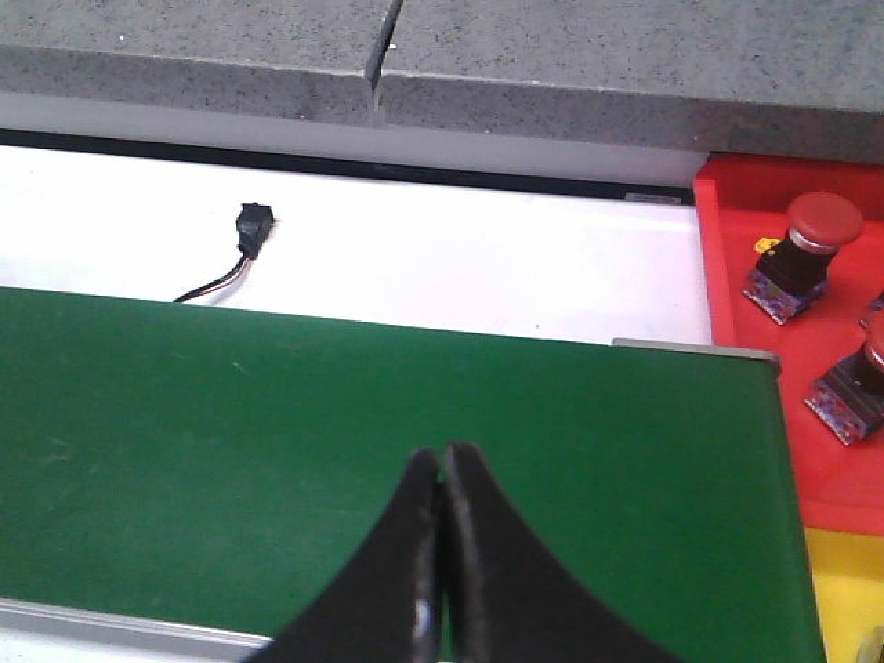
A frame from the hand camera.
Q: A point one quarter of the way from the red button at pixel (807, 239) toward the green belt at pixel (276, 444) lies on which side of the red button at pixel (807, 239), left or right?
A: left
Q: In 'from the camera, the red button at pixel (807, 239) is on the ___ of the green belt at pixel (276, 444)', which option is incorrect, right or left?
A: left
Q: Relative to the yellow tray at pixel (844, 596), is the camera's pointing error a leftward one?
A: yes
